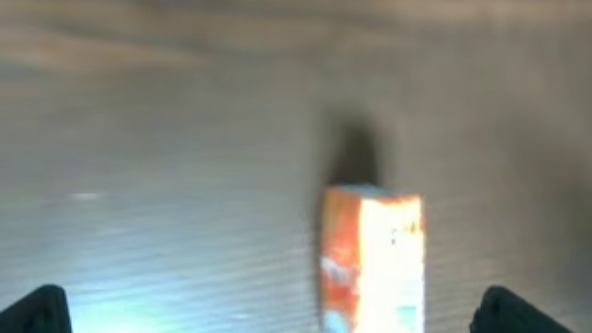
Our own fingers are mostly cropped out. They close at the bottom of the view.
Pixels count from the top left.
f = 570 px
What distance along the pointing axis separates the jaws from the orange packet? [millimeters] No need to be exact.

~92 millimetres

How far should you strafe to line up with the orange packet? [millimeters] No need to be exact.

Right by 38 millimetres

